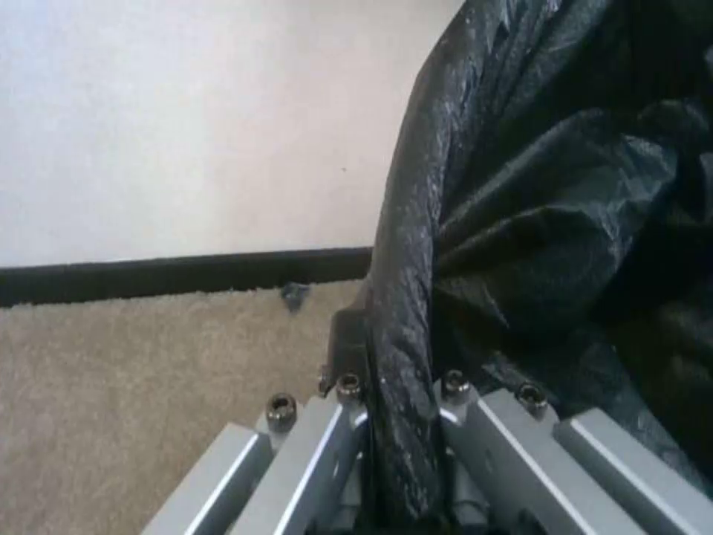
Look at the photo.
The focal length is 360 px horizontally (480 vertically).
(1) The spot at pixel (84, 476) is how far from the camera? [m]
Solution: 0.406 metres
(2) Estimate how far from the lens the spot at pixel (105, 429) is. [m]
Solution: 0.435 metres
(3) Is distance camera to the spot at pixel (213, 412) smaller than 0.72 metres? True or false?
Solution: true
